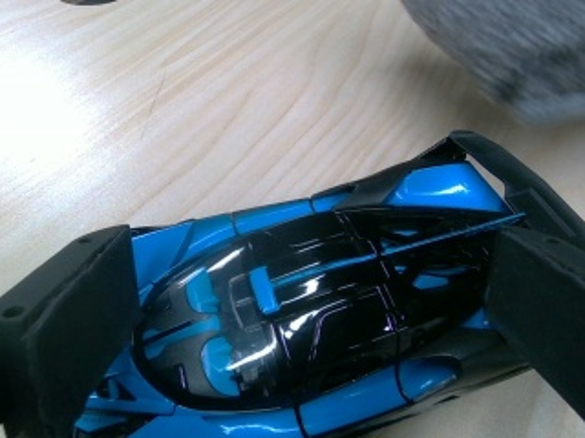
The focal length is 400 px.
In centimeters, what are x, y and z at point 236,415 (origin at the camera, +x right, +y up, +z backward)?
(-1.2, -4.2, -8.4)

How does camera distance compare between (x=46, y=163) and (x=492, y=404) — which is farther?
(x=46, y=163)

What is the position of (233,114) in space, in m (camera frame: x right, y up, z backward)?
(-0.027, 0.047, -0.175)

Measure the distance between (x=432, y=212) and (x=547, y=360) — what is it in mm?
49

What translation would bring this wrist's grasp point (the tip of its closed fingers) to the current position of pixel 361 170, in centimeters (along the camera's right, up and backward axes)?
(2.4, 2.7, -4.8)

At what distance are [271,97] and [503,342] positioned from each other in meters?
0.137

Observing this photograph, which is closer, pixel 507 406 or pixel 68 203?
pixel 507 406

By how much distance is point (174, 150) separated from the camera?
15.9cm

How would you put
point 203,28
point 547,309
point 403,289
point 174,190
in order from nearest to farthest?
point 547,309 < point 403,289 < point 174,190 < point 203,28

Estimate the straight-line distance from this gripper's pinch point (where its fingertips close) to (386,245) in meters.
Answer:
0.024

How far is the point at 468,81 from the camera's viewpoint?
8.07 inches

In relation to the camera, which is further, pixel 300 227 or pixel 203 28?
pixel 203 28

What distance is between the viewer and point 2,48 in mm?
191

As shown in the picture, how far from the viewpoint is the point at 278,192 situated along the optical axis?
151 mm

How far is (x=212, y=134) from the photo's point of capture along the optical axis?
0.167 meters

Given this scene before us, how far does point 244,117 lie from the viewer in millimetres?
175

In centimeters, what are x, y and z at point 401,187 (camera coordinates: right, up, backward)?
(3.2, 1.0, -12.0)

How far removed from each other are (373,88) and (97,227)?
140 millimetres

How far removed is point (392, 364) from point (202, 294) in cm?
4.8

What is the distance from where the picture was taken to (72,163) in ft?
0.495

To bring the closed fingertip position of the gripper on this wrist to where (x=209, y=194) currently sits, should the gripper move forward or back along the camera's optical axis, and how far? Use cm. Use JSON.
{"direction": "forward", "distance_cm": 3.4}

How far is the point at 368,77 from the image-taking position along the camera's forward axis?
0.656ft

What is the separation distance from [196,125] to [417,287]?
0.383 ft

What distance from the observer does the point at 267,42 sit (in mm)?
212

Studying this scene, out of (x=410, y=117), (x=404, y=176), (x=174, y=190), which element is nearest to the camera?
(x=404, y=176)

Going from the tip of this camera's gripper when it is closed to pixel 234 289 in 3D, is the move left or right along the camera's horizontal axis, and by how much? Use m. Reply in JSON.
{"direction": "left", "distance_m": 0.018}
